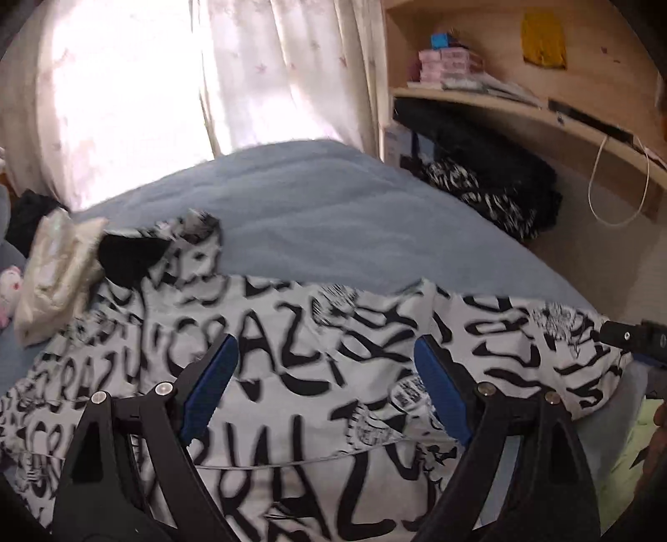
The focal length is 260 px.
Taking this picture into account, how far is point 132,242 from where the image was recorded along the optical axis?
0.418 metres

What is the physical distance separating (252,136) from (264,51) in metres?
0.547

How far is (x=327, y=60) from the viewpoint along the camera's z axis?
1.175 metres

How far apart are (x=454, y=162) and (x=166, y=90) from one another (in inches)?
63.81

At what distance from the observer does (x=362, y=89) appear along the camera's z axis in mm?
1288

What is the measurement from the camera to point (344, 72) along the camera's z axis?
4.072 ft

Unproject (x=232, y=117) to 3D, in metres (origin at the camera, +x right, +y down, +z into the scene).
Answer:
(-0.559, -0.881, 1.260)

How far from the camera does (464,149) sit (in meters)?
0.976

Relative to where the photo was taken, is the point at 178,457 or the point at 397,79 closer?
the point at 178,457

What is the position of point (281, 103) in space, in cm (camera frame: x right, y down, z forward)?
(-27.3, -96.9, 128.7)

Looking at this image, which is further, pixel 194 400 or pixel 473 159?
pixel 473 159

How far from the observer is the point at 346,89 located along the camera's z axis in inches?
50.65

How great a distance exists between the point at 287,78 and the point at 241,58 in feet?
1.024

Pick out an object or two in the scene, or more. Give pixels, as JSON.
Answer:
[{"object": "folded cream garment", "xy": [54, 266]}, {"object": "wooden desk shelf", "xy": [521, 113]}, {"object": "blue bed", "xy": [333, 217]}, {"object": "white hooded jacket", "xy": [291, 375]}]

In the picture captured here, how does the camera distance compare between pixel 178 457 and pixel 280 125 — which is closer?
pixel 178 457

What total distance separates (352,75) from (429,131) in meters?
0.590

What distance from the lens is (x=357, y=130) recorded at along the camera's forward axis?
144.5 cm

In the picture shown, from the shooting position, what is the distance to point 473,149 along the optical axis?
93.6 cm
